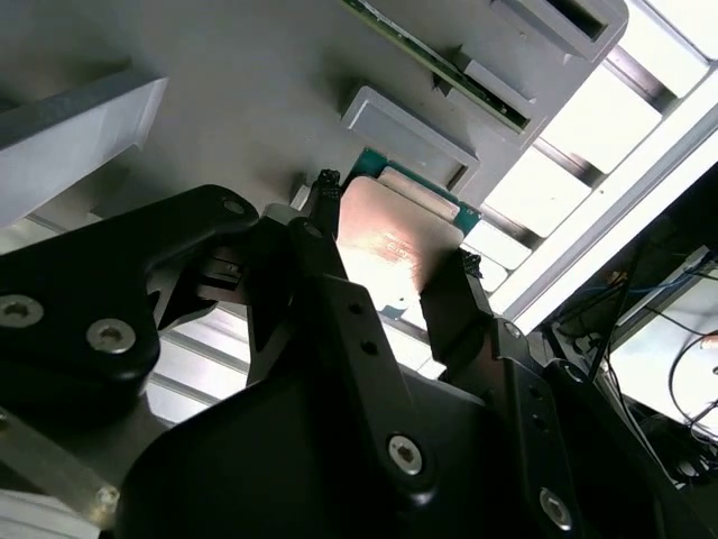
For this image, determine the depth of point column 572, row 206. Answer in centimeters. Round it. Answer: 21
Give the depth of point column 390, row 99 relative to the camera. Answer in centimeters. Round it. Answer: 18
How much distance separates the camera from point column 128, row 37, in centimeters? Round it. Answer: 17
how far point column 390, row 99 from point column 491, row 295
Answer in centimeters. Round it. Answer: 12
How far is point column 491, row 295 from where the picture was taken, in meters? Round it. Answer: 0.24
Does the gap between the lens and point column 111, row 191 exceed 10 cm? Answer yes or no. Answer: yes
